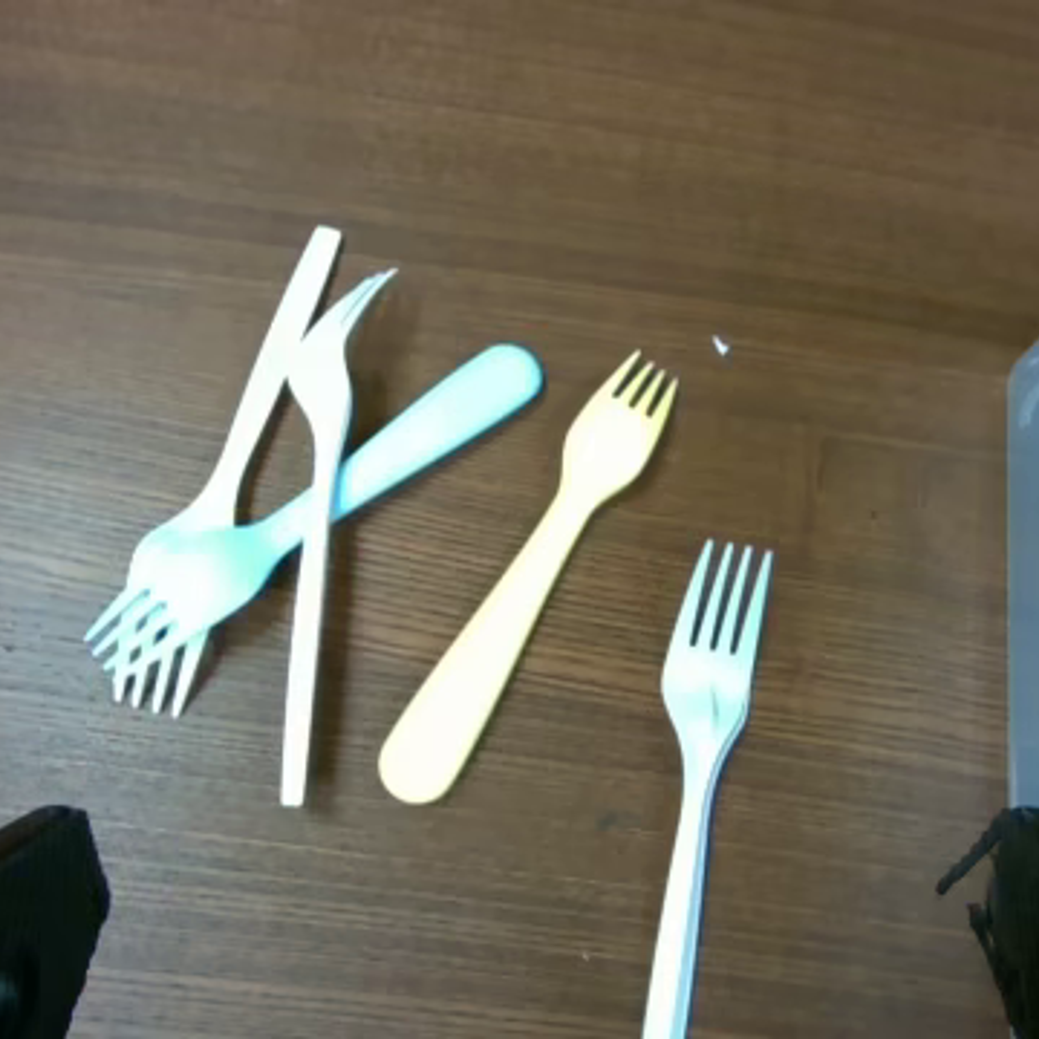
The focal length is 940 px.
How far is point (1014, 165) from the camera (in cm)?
35.9
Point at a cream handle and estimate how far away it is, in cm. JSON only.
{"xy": [437, 734], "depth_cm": 26.6}
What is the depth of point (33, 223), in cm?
31.3
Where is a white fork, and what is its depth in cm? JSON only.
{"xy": [711, 650], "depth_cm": 28.3}
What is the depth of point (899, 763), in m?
0.279
